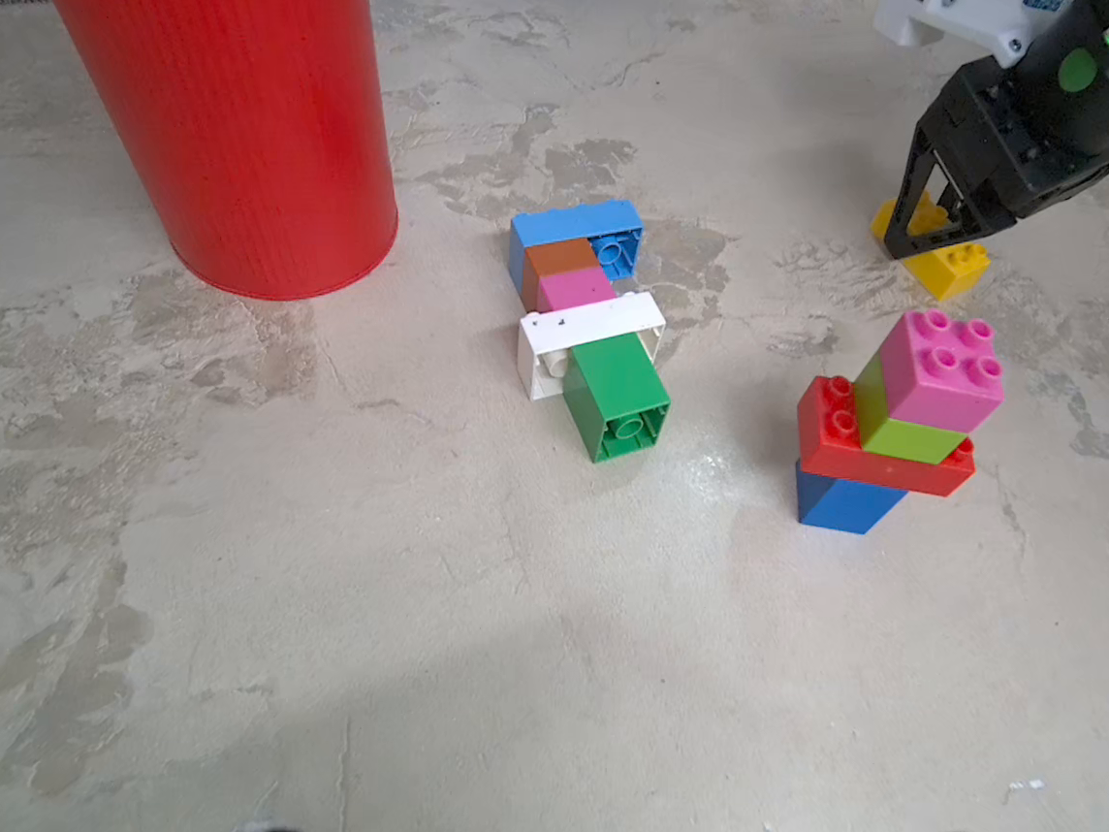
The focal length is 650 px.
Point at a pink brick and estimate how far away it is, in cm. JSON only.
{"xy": [944, 388], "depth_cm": 22.0}
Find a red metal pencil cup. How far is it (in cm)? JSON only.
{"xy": [221, 28], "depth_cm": 21.4}
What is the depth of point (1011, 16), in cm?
31.6
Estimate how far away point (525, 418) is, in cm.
29.7
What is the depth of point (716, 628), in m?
0.266
